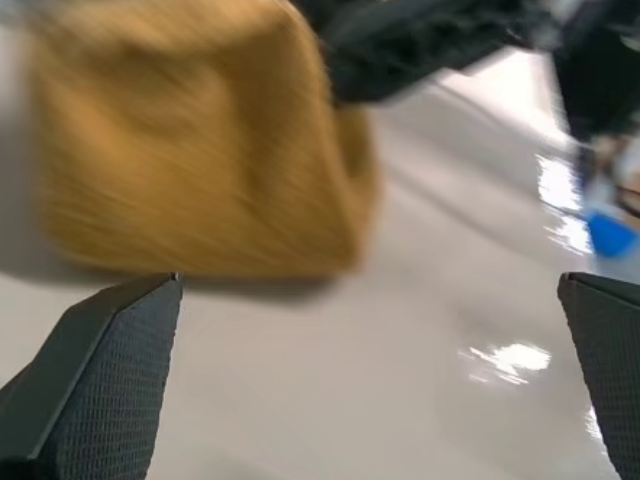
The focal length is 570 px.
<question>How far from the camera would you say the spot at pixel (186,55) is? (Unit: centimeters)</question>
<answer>About 14.3 centimeters</answer>
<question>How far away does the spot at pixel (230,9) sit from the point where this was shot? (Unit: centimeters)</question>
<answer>About 14.3 centimeters</answer>
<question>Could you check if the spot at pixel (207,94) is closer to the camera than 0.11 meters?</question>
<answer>No</answer>
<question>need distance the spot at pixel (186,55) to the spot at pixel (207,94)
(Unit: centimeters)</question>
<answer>About 1.1 centimeters</answer>
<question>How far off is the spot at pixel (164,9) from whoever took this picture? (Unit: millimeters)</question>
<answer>About 140 millimeters</answer>
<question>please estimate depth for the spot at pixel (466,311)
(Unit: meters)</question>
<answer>About 0.204 meters</answer>
